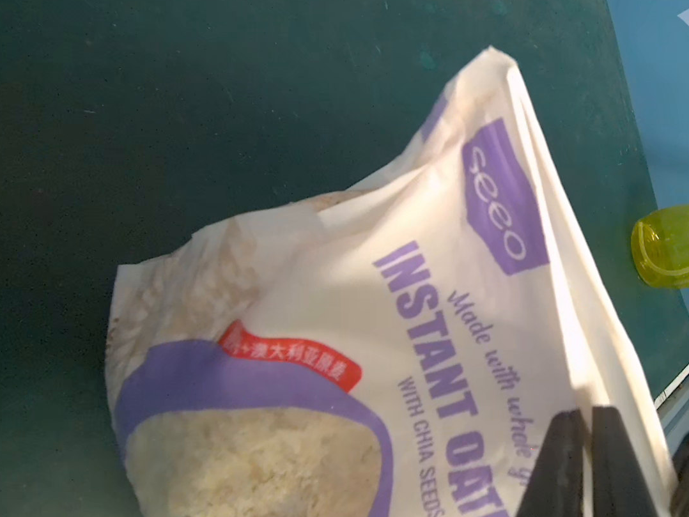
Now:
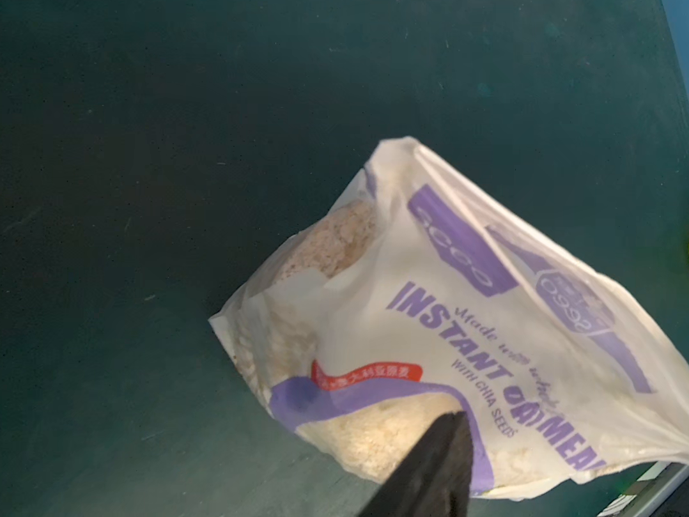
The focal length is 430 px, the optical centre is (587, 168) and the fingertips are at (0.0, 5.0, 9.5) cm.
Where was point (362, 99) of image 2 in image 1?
[285, 52]
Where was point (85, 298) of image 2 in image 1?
out of view
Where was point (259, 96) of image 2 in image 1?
[148, 34]
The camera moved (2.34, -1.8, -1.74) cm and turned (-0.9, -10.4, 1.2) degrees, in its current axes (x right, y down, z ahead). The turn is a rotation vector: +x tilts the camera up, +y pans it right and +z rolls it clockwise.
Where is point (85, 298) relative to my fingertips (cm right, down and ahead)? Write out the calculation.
Match in image 1: out of view, so can't triangulate
Depth ~ 18.1 cm
Right of the camera ~ -21.3 cm
Down from the camera ~ 5.0 cm
Offset = (right, down, depth) - fingertips = (-21.3, 5.0, 18.1) - (0.0, 5.0, 9.5) = (-21.3, 0.0, 8.6) cm
Between the fingers? no
